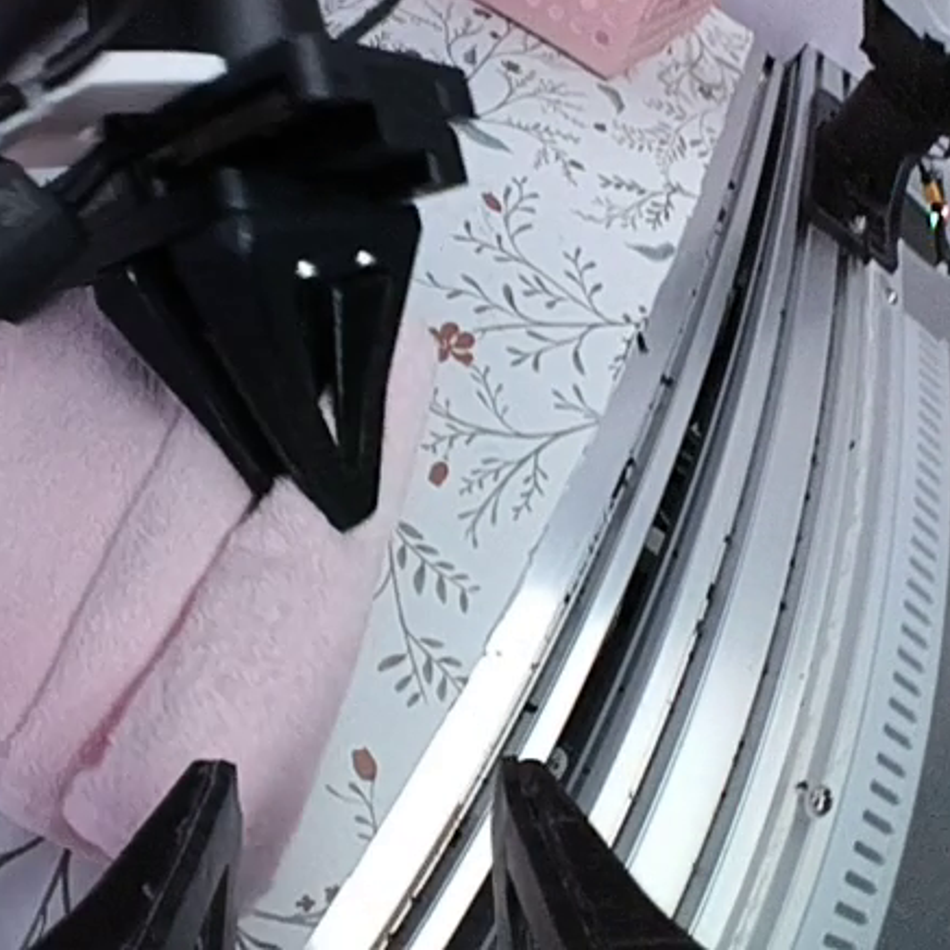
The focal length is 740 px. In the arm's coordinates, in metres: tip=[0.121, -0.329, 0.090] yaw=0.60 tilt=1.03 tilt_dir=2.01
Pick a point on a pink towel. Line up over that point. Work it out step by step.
Pink towel: pixel (31, 574)
Spot straight below the gripper: (297, 807)
Error right in the picture ≈ -0.067 m
Error up in the picture ≈ 0.052 m
Picture right, in the arm's axes = (cos(yaw), sin(yaw)) = (cos(0.60), sin(0.60)) = (0.825, 0.565)
Picture up, in the arm's axes = (-sin(yaw), cos(yaw)) = (-0.565, 0.825)
Move = error right × picture right + error up × picture up = -0.067 × (0.825, 0.565) + 0.052 × (-0.565, 0.825) = (-0.085, 0.005) m
Goal = tip + move = (0.121, -0.329) + (-0.085, 0.005) = (0.036, -0.324) m
Distance to move = √((-0.085)² + 0.005²) = 0.085 m
Lined up before moving (within 0.02 m)? 0.085 ≥ 0.02, so no
